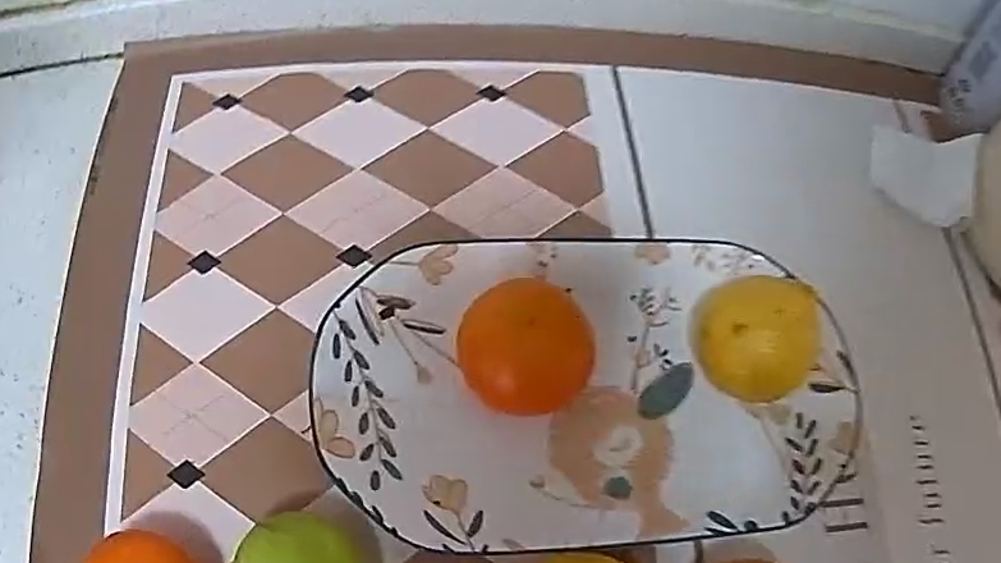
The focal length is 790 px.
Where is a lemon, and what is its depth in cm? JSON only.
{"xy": [752, 328], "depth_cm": 34.9}
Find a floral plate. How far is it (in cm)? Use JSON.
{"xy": [652, 454], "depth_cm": 38.0}
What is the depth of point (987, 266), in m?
0.439
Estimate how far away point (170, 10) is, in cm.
44.5
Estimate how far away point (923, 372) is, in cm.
41.7
